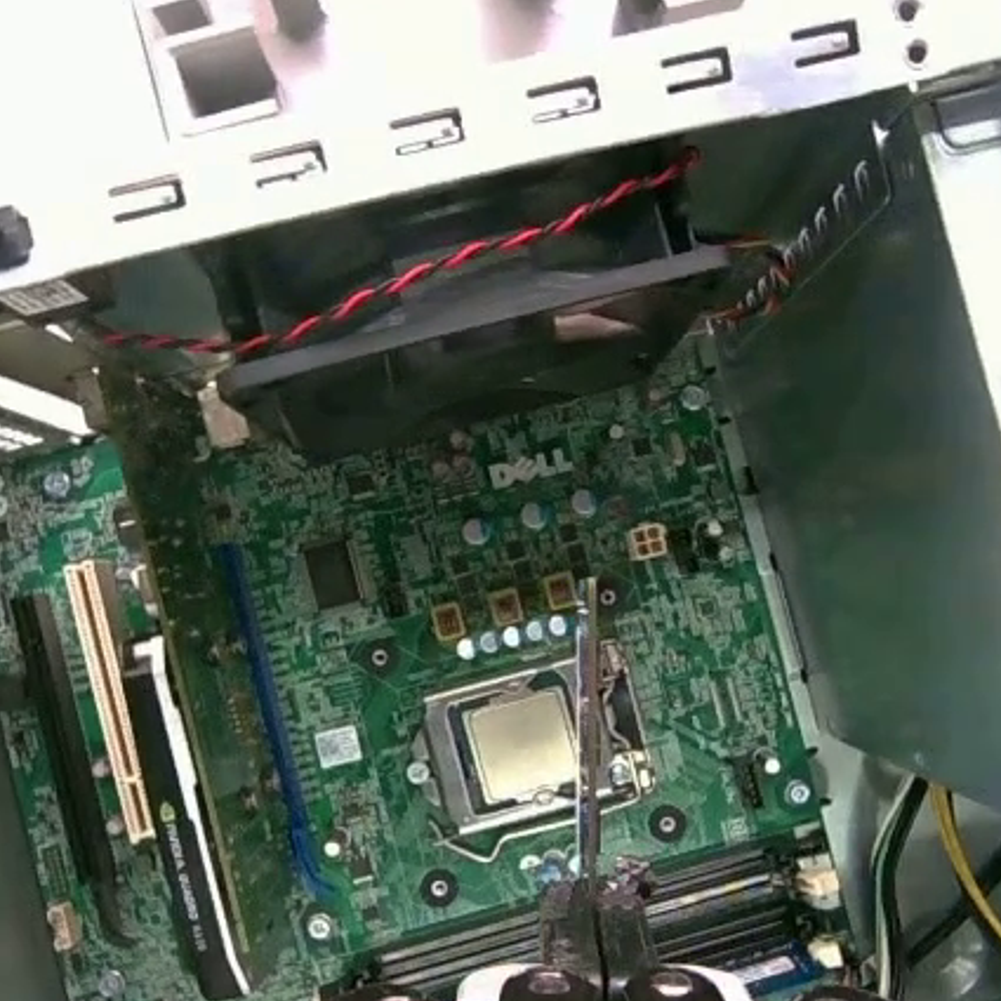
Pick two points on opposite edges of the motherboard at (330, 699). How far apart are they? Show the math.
True span ≈ 24.8 cm
Edges: (8, 746), (782, 635)
Apparent span = √((782 - 8)² + (746 - 635)²) = 782 px
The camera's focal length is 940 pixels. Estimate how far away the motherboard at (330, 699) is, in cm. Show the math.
Distance = focal length × true span / apparent span = 940 × 24.8 / 782 = 29.8 cm
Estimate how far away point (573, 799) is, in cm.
29.4
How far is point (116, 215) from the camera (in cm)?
14.1
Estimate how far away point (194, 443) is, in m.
0.29
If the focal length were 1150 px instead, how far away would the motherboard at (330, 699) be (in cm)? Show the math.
Distance = focal length × true span / apparent span = 1150 × 24.8 / 782 = 36.5 cm
